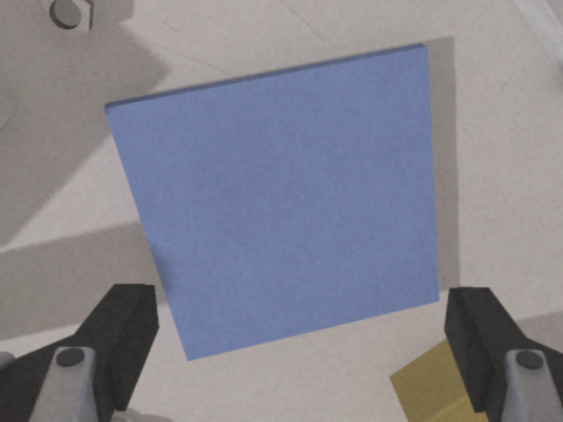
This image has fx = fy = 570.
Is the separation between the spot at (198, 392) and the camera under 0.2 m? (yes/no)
No
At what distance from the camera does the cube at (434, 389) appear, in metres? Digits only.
0.233
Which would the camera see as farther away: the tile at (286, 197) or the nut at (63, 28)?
tile
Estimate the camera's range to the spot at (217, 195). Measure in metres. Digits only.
0.197
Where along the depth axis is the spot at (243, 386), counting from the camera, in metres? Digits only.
0.245
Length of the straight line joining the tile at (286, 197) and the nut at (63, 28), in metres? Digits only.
0.087
